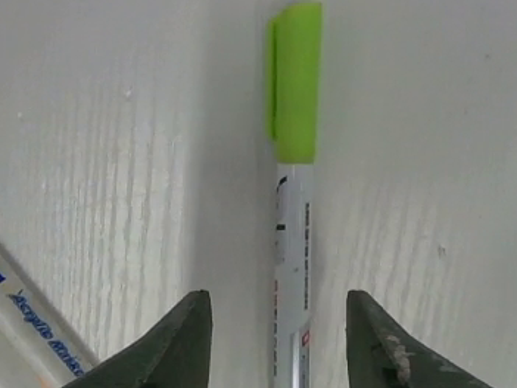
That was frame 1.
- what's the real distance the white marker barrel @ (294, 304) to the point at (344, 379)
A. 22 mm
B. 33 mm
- B. 33 mm
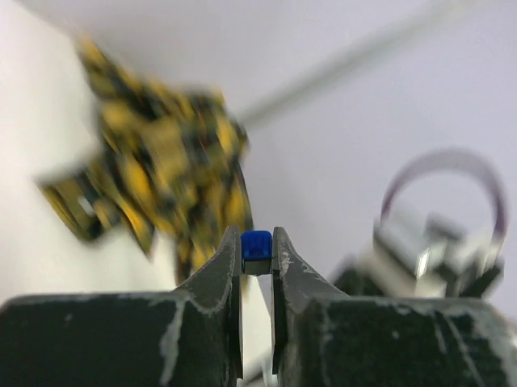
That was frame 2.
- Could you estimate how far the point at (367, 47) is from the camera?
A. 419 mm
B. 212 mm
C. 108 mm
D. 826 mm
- D. 826 mm
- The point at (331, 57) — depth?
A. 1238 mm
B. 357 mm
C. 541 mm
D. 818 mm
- D. 818 mm
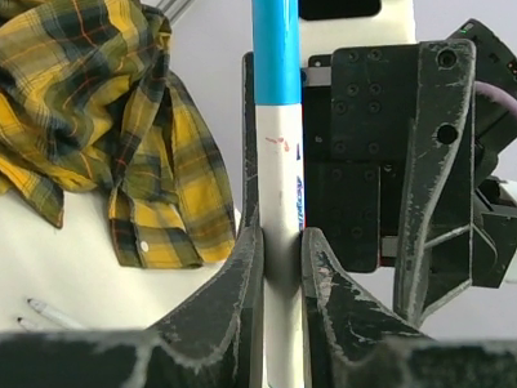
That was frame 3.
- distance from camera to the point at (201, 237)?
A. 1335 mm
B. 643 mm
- B. 643 mm
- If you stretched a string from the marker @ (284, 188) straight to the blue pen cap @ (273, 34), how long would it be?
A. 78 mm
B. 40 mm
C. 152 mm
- B. 40 mm
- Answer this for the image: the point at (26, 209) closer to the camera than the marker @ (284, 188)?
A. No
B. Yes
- A. No
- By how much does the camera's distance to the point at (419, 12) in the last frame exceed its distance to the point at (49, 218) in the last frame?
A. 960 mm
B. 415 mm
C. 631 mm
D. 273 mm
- D. 273 mm
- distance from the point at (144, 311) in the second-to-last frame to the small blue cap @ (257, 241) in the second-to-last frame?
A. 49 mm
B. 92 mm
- B. 92 mm
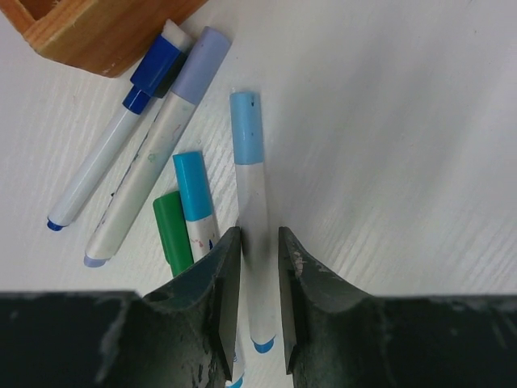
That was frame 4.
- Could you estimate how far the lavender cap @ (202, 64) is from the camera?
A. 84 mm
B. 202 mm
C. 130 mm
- C. 130 mm
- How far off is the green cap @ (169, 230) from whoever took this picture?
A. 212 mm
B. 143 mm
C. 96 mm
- B. 143 mm
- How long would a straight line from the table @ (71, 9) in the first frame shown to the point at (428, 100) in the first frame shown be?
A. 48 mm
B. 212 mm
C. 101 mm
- C. 101 mm
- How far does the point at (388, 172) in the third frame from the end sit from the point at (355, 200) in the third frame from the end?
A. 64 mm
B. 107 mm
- B. 107 mm
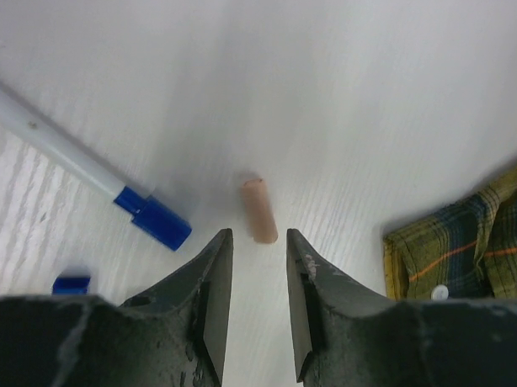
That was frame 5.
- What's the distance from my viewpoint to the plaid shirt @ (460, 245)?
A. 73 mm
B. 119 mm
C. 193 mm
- C. 193 mm
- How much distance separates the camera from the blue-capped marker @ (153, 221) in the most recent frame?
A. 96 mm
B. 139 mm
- B. 139 mm
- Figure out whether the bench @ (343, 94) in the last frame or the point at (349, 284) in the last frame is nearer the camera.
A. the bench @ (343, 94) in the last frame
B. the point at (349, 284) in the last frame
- B. the point at (349, 284) in the last frame
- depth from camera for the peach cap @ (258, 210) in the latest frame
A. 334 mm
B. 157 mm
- B. 157 mm
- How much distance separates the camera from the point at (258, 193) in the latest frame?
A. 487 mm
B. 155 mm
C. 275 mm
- B. 155 mm
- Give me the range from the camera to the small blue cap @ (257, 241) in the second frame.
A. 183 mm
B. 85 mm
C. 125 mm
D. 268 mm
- C. 125 mm
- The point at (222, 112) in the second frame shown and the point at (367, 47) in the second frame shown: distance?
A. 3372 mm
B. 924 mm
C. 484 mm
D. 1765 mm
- C. 484 mm
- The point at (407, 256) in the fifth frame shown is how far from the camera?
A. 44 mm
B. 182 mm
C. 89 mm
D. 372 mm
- B. 182 mm
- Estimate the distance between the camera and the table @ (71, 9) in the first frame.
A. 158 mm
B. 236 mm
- A. 158 mm
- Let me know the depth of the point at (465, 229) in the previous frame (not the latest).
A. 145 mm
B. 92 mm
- A. 145 mm
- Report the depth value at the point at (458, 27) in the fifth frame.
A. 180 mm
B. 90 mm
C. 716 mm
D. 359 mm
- A. 180 mm
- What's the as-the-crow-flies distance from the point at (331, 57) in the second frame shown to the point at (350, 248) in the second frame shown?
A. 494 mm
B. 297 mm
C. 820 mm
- A. 494 mm
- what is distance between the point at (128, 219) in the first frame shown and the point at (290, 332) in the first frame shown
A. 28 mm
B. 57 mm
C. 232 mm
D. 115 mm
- B. 57 mm
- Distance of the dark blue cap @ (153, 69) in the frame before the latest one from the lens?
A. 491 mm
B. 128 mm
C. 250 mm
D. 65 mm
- B. 128 mm
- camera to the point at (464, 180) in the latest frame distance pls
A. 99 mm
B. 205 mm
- B. 205 mm
